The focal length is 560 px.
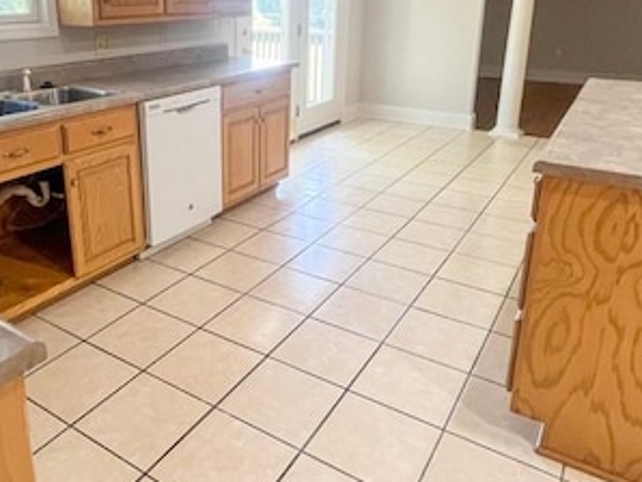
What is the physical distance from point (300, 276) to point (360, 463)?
1.14m

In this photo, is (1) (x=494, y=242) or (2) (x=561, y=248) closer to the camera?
(2) (x=561, y=248)

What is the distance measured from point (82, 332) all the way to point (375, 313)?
4.15 feet

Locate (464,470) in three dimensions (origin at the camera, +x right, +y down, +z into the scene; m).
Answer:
(0.40, 0.66, 1.89)

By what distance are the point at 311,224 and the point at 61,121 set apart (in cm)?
168

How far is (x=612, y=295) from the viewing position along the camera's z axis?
1.72m

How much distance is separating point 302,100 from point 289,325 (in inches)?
122

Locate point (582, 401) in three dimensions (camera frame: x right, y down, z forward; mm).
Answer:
(734, 438, 1866)

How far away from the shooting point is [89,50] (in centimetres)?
283

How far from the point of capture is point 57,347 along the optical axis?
221 cm

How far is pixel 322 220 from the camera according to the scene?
3524 millimetres

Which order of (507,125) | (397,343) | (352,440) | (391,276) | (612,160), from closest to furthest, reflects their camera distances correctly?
1. (612,160)
2. (352,440)
3. (397,343)
4. (391,276)
5. (507,125)

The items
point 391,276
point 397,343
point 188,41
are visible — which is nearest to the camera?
point 397,343

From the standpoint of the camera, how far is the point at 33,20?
2.51 meters

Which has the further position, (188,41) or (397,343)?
(188,41)

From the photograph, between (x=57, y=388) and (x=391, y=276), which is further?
(x=391, y=276)

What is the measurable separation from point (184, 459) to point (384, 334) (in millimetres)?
1001

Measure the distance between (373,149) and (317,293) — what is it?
8.32ft

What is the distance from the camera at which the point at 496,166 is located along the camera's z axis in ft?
15.4

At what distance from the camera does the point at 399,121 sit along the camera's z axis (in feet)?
19.4

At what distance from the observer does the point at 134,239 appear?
275 cm

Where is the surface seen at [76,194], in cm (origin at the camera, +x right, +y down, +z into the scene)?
(-110, -21, 235)

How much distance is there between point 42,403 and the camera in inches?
76.2
